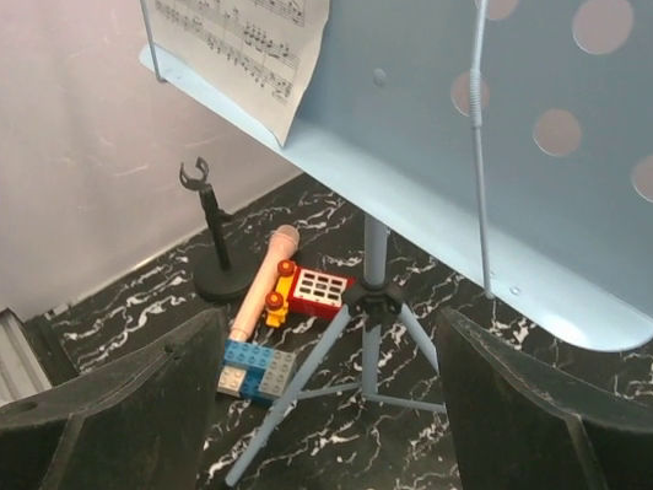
### Which one is closer to the lens, the spot at (398,344) or the spot at (538,132), in this image? Format: JSON
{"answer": "spot at (538,132)"}

### Depth reading at the spot at (599,199), in centimeters? A rough figure will do. Format: JSON
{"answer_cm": 20}

### what depth is the spot at (57,123) at
I need it in centimeters. A rough figure will do. Format: JSON
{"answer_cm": 68}

### From this vantage point, how far off is the spot at (532,253), in centimeters? A rough figure will do. Format: JSON
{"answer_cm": 23}

### Estimate how far from the lens the spot at (208,328) is. I need it in centimeters. A rough figure will do. Format: JSON
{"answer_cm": 13}

